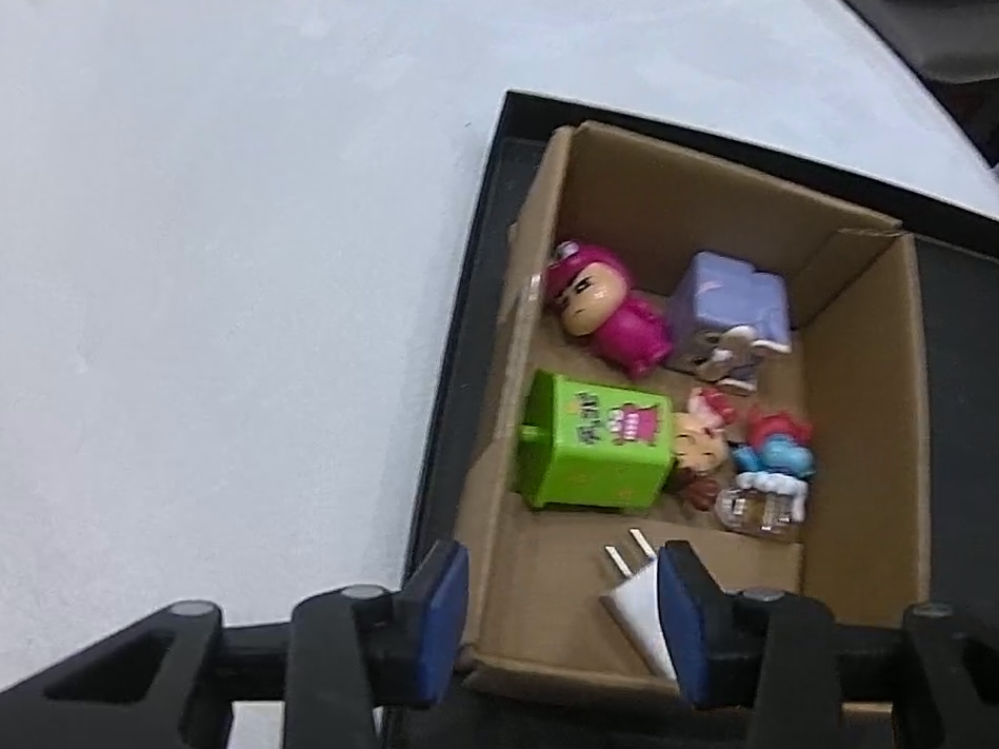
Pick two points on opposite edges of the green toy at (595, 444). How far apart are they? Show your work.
Actual size ~ 4.5 cm
Edge pixels: (583, 505), (608, 386)
Size in pixels = sqrt((608 - 583)**2 + (505 - 386)**2) = 122 px
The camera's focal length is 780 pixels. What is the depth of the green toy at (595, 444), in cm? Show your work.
Depth = focal length * actual size / size in pixels = 780 * 4.5 / 122 = 28.8 cm
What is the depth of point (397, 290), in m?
0.341
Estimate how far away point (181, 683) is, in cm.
7.4
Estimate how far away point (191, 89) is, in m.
0.371
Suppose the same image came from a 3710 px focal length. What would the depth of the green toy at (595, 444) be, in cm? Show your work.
Depth = focal length * actual size / size in pixels = 3710 * 4.5 / 122 = 136.8 cm
